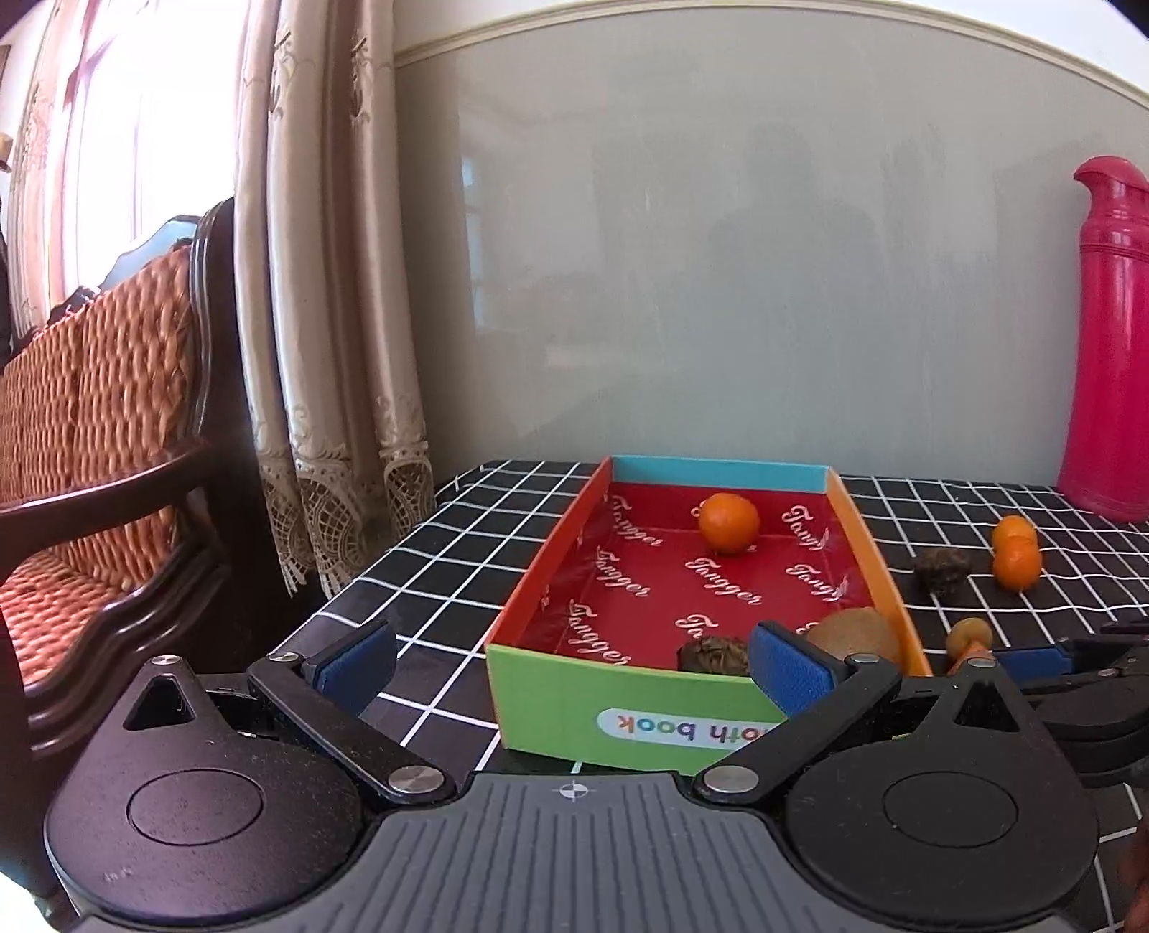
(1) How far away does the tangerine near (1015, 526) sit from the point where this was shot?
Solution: 30.3 cm.
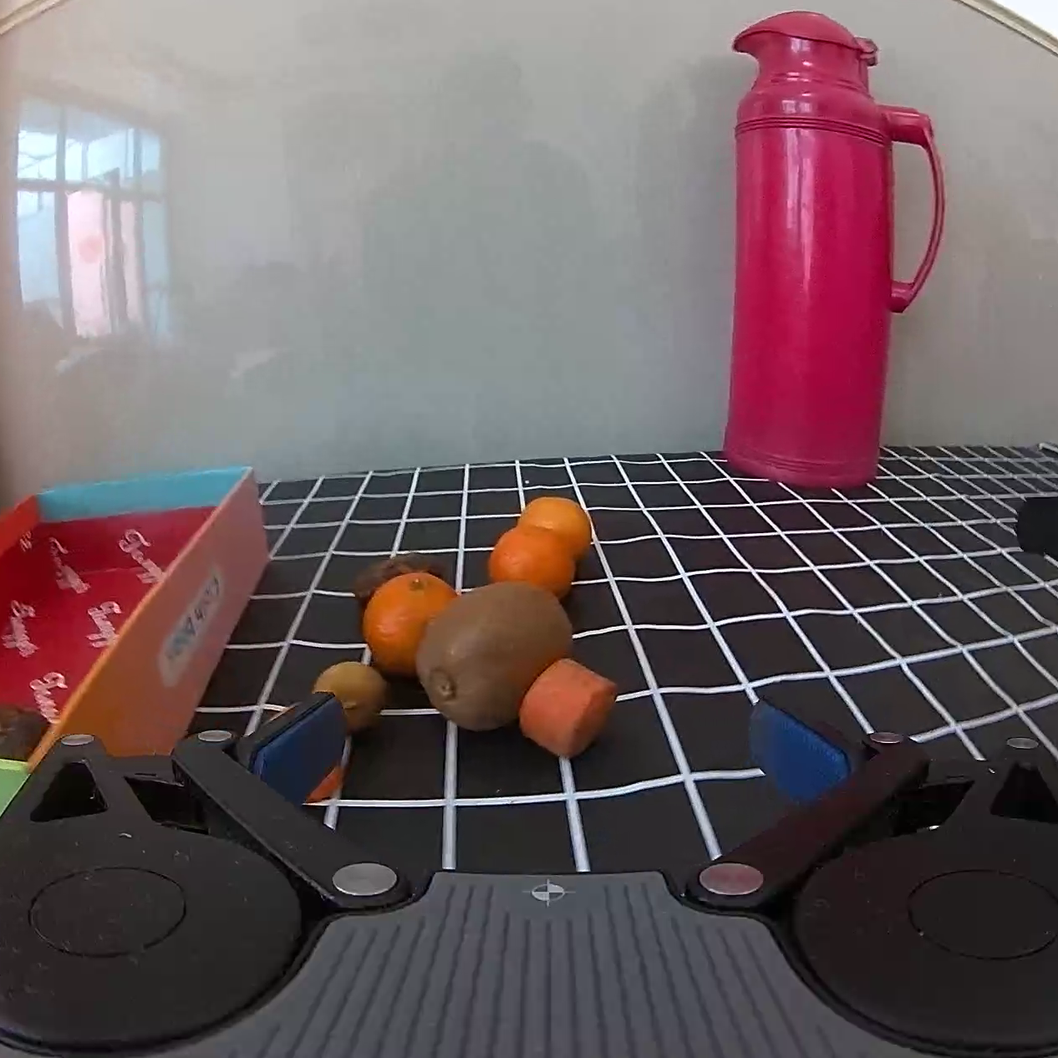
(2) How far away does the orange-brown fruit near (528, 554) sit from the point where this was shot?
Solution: 28.8 cm.
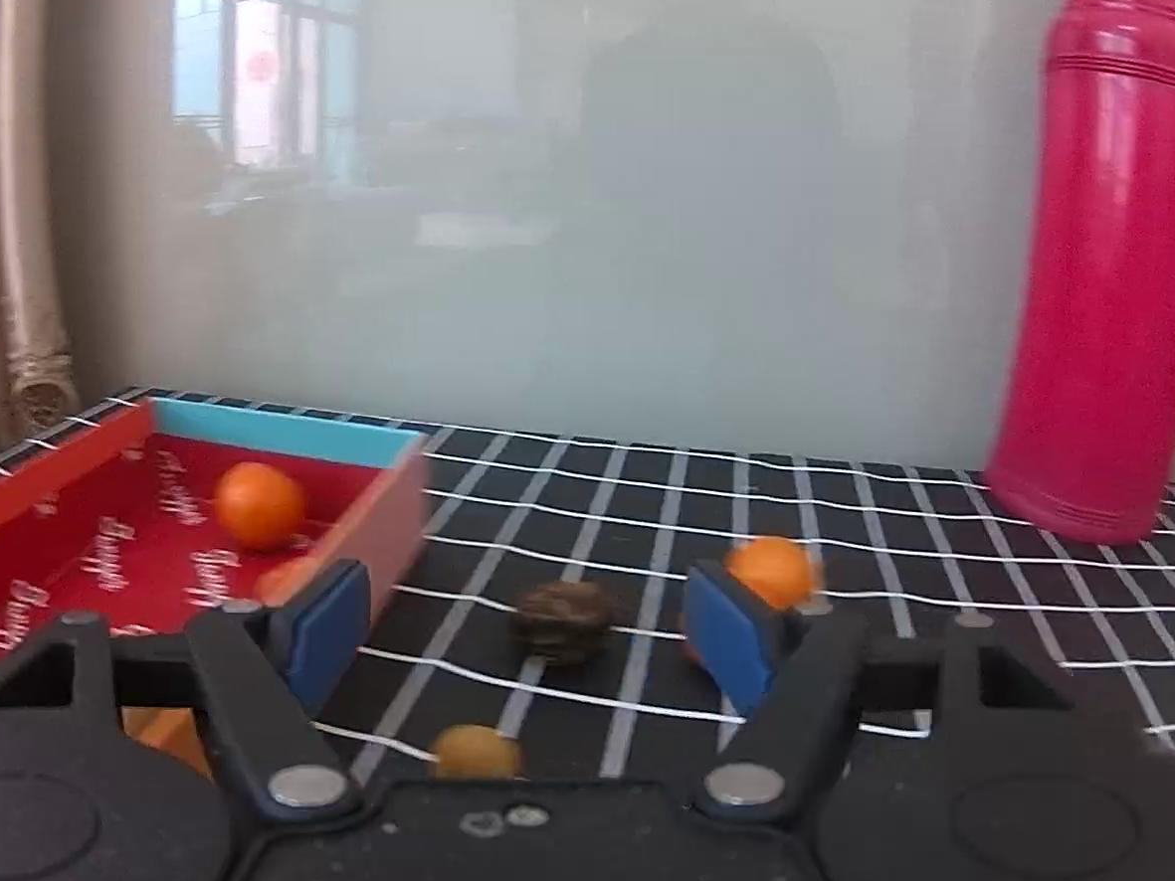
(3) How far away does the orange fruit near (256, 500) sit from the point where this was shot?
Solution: 32.8 cm.
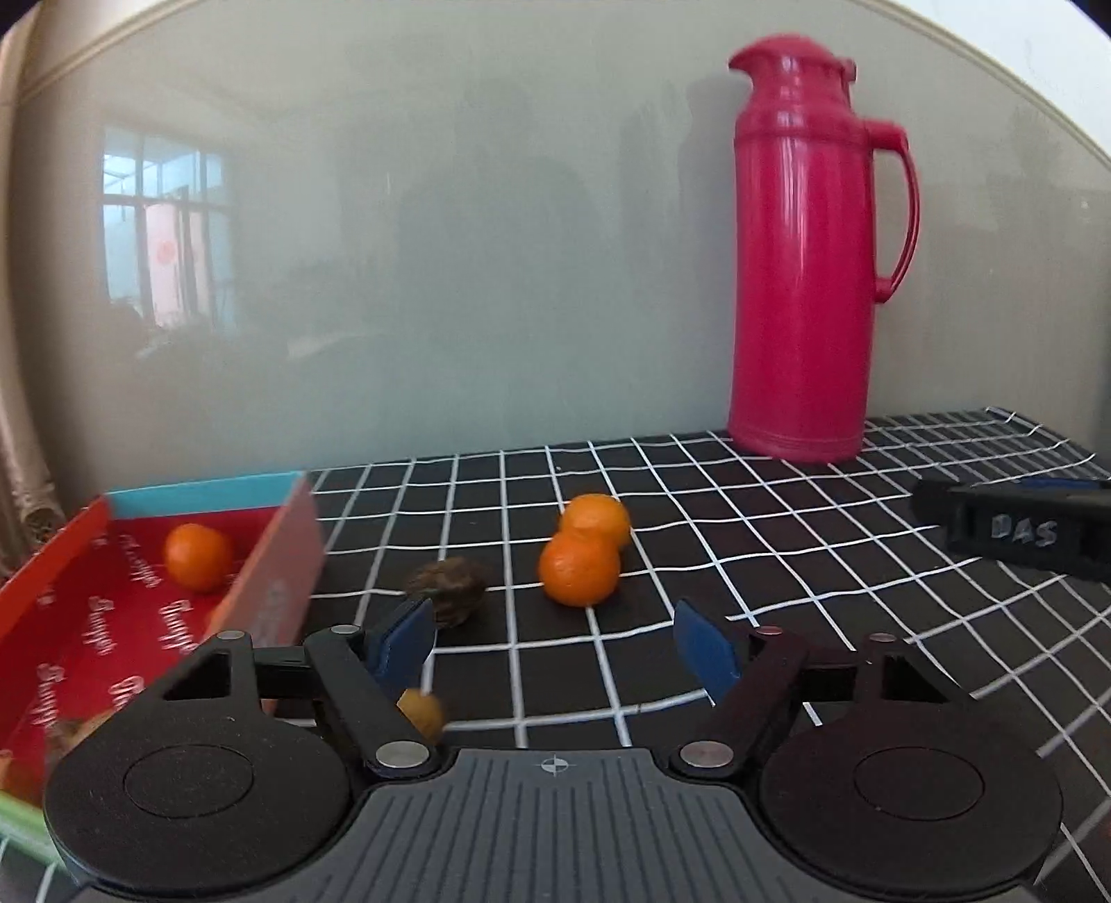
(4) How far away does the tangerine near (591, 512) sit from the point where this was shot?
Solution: 28.3 cm.
